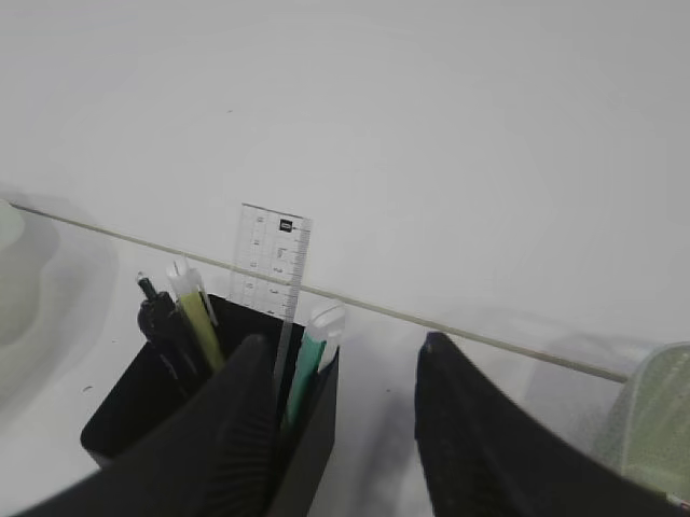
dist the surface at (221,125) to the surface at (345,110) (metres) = 0.12
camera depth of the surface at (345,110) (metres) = 0.51
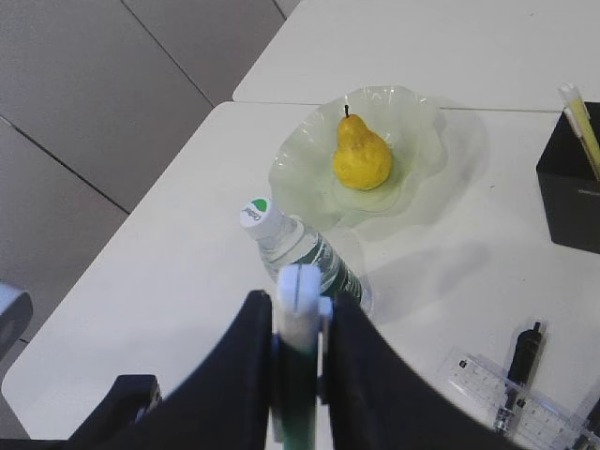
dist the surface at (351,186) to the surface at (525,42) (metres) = 0.29
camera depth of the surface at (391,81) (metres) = 0.68
